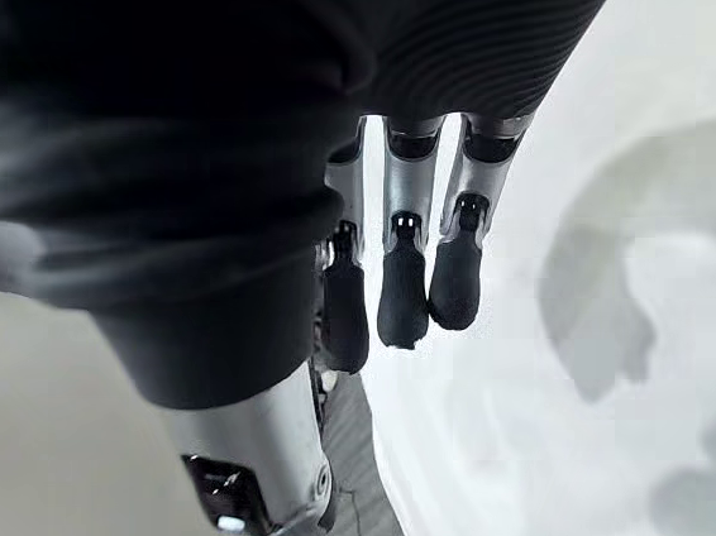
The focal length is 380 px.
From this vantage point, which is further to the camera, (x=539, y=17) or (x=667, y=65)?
(x=667, y=65)

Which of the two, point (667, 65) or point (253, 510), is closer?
point (253, 510)

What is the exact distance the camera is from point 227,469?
7.1cm

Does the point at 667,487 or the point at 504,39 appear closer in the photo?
the point at 504,39

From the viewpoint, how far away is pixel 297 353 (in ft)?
0.22

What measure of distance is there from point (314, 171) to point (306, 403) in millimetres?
46

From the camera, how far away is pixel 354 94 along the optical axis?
0.211ft

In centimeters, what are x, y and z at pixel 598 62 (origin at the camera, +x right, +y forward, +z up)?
(8.9, 14.4, 7.6)

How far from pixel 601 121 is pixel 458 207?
0.07 metres

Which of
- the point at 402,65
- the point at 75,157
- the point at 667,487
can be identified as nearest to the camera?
the point at 75,157

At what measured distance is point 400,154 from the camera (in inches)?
4.55

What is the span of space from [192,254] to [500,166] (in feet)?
0.32

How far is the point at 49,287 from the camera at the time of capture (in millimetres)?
56

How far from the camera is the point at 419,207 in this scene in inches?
5.16

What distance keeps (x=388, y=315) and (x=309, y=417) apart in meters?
0.05

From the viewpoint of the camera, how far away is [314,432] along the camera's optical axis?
0.08m

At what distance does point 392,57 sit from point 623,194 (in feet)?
0.39

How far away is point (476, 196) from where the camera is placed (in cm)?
12.2

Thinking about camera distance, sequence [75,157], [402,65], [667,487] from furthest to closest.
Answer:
[667,487]
[402,65]
[75,157]

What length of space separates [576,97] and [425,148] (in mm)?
77

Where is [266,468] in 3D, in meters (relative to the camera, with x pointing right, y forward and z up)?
(-0.017, 0.069, -0.038)

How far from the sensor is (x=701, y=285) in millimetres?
124

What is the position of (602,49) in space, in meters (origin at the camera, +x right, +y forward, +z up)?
(0.090, 0.142, 0.080)
